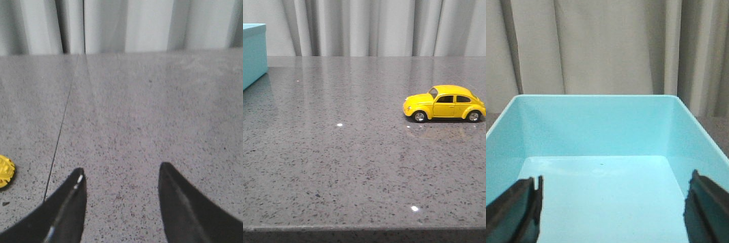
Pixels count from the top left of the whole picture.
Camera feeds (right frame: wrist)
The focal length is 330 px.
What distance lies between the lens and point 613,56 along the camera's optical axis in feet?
2.151

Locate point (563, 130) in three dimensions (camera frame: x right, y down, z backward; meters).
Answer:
(-0.066, 0.014, -0.505)

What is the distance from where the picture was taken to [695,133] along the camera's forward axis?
0.388 m

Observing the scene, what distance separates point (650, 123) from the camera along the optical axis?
1.656 feet

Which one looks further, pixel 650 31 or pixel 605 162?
pixel 650 31

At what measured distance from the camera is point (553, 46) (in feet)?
2.085

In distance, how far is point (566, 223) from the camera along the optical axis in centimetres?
37.8

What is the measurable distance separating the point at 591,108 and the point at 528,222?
1.289ft

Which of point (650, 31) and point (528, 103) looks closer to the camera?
point (528, 103)

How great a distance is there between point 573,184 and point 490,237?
0.377 meters

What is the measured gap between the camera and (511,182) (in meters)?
0.434

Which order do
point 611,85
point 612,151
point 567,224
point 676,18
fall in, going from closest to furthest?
point 567,224
point 612,151
point 676,18
point 611,85

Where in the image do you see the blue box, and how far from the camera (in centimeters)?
[598, 177], 46.9 centimeters

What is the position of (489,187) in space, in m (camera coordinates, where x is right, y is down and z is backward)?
(-0.124, 0.069, -0.353)

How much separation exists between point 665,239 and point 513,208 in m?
0.293

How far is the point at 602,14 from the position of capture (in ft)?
2.068

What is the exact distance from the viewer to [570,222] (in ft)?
1.247

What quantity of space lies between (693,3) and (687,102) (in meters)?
0.199
